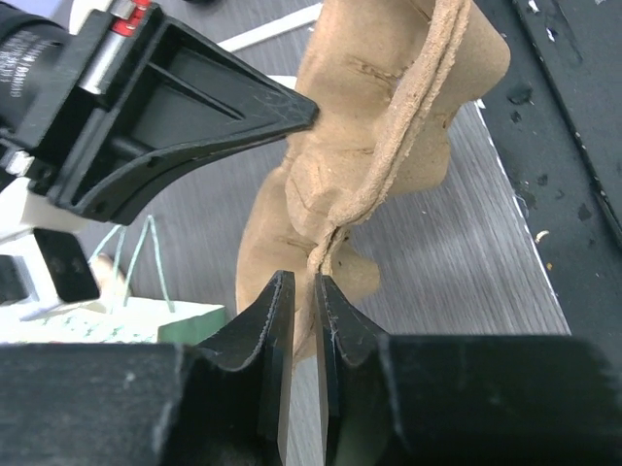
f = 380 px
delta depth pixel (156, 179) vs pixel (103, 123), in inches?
Pixel (156, 179) sits 1.2 inches further back.
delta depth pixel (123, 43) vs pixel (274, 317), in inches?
Pixel (123, 43) sits 2.7 inches further back.
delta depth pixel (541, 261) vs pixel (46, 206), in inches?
Pixel (541, 261) sits 2.5 inches further back.
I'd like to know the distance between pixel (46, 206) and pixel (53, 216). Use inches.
Around 0.4 inches.
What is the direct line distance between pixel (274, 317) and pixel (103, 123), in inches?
Around 5.1 inches, point to point.
